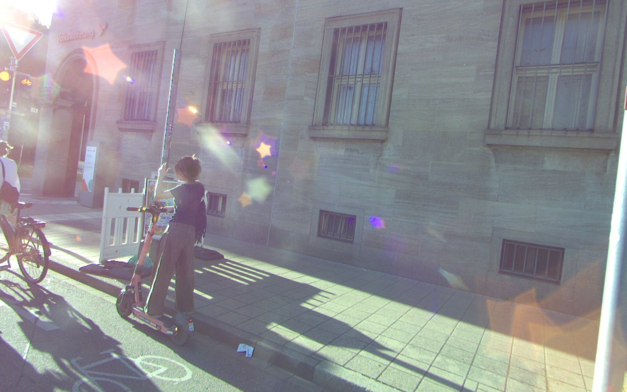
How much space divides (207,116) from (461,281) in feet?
22.4

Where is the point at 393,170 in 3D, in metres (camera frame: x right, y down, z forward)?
(1.47, -0.46, 7.06)

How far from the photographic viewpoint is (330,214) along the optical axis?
7.73 m

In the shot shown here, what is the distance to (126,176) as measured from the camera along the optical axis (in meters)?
11.0

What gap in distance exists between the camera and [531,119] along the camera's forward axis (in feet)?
20.7

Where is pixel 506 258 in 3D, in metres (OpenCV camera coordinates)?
(3.09, 0.97, 6.21)

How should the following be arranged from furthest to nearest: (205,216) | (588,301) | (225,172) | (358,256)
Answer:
(225,172), (358,256), (588,301), (205,216)

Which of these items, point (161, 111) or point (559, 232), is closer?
point (559, 232)

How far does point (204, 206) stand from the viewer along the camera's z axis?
402cm

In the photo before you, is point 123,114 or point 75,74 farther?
point 75,74

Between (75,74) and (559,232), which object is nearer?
(559,232)

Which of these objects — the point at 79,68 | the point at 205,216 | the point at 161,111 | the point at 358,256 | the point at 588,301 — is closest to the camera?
the point at 205,216

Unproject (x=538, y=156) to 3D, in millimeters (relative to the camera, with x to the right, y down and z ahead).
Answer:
(3453, -587, 5956)

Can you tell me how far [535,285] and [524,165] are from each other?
1.78m

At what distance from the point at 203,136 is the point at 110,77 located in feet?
15.1

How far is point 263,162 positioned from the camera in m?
8.54

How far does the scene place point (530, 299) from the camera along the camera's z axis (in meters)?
5.88

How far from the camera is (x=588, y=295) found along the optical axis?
5.57 meters

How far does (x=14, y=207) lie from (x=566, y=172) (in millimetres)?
7592

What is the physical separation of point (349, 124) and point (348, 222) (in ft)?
6.39

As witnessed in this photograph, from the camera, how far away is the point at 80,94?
14.2 meters

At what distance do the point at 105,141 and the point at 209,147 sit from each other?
4414mm

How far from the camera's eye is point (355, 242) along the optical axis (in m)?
7.36
